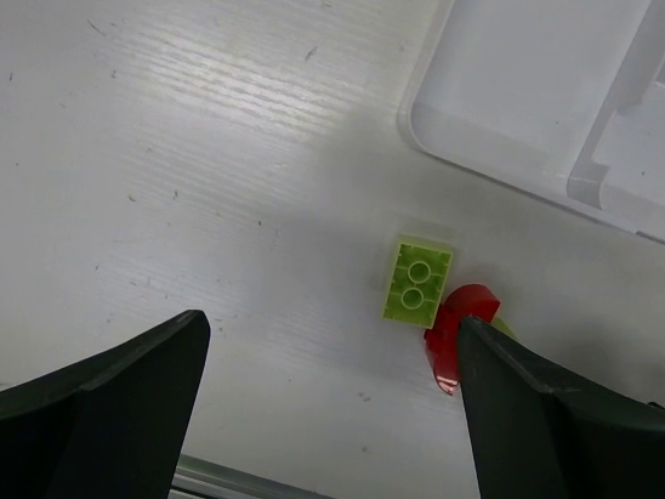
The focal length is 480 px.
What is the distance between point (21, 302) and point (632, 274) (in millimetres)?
382

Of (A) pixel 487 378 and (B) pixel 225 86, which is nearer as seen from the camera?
(A) pixel 487 378

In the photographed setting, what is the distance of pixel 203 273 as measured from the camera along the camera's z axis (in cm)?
29.4

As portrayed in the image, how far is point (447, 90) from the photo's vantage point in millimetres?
265

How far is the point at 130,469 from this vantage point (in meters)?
0.098

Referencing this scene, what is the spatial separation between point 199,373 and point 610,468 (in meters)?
0.112

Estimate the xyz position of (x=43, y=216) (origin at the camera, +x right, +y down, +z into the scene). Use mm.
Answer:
(-173, -19, 288)

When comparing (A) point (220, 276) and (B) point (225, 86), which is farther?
(A) point (220, 276)

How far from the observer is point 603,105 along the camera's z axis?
0.263 m

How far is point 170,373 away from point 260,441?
22.4cm

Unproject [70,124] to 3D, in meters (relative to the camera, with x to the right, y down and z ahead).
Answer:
(-0.148, -0.071, 0.275)

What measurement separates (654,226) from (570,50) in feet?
0.376

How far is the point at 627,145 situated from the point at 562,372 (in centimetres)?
22.8

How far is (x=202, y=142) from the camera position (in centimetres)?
27.6

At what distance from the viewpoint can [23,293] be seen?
299mm

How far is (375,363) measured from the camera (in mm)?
305

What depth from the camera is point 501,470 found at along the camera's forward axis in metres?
0.100

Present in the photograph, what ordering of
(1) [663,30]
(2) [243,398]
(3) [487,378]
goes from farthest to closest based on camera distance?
(2) [243,398], (1) [663,30], (3) [487,378]

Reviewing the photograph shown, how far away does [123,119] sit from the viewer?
0.274 meters

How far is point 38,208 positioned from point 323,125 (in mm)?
176

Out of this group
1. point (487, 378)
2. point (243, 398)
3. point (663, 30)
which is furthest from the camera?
point (243, 398)

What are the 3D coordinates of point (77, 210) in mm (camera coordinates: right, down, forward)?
(-152, -23, 287)

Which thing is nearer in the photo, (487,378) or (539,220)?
(487,378)
